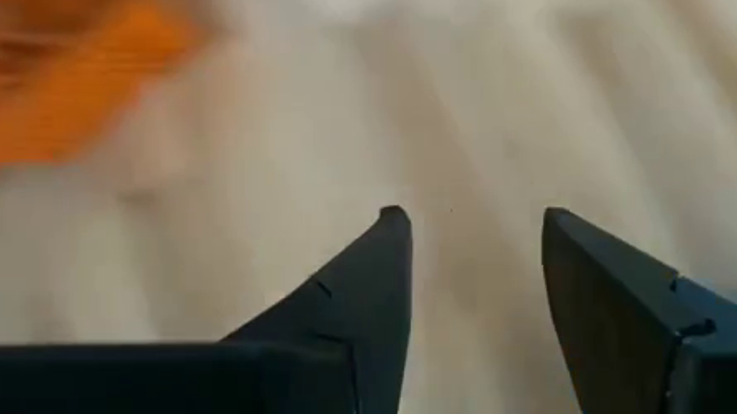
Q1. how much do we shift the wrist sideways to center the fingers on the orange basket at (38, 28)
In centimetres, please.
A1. 21.3 cm to the left

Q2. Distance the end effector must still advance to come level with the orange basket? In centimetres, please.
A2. 17.7 cm

